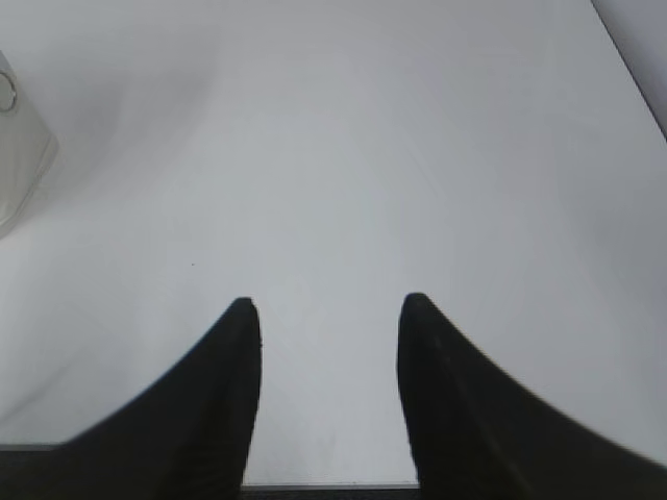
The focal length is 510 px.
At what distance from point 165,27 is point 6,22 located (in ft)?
0.532

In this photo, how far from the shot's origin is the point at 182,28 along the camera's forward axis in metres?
0.510

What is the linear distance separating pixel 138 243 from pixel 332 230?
13.9 cm

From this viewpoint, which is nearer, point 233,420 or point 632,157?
point 233,420

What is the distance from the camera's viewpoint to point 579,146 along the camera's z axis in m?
0.422

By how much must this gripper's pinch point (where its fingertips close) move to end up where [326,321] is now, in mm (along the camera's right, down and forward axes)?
(-5, 34, 213)

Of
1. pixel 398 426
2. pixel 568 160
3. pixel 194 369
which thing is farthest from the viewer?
pixel 568 160

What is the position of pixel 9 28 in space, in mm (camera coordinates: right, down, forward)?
(-324, -201, 511)

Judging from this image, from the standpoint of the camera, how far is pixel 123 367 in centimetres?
31.4

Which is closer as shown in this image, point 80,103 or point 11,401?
point 11,401

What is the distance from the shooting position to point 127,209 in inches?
15.05

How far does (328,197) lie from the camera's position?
1.283 ft

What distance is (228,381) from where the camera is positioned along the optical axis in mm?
89

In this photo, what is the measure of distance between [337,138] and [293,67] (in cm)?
10.1

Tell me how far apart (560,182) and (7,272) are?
16.05 inches

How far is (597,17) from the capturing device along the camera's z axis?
1.729 ft

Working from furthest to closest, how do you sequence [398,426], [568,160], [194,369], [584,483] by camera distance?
[568,160] > [398,426] > [194,369] > [584,483]

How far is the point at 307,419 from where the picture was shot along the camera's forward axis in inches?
11.75

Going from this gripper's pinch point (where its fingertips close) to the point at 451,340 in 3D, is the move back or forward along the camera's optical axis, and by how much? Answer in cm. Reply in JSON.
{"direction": "back", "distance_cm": 2.6}

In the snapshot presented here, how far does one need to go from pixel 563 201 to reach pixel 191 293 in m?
0.280

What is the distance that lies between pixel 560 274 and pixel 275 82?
28.9 cm

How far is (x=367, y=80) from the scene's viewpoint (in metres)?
0.469

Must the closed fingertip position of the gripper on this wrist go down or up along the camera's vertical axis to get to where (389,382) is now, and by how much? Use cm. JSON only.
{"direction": "down", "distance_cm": 6.7}

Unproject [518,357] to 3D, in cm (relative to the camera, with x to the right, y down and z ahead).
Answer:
(11.4, 7.9, 32.1)

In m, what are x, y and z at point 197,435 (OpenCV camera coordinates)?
(-0.019, 0.028, 0.069)

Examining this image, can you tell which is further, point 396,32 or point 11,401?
point 396,32

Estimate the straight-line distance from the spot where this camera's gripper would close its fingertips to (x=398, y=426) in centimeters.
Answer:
20.0
